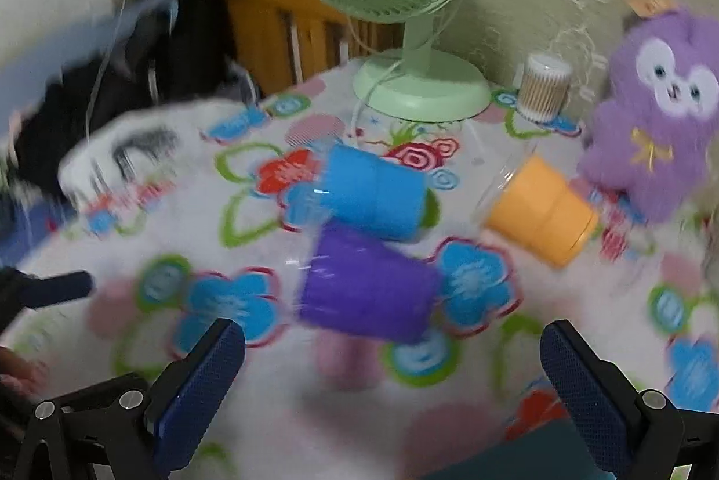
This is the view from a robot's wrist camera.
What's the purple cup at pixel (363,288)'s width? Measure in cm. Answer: 7.0 centimeters
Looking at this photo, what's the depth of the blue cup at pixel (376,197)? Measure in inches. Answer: 9.3 inches
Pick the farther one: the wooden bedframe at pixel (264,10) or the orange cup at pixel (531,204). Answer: the wooden bedframe
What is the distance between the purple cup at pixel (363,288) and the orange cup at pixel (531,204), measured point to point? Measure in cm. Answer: 13.1 centimeters
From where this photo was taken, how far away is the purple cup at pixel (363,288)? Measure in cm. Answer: 18.3 centimeters
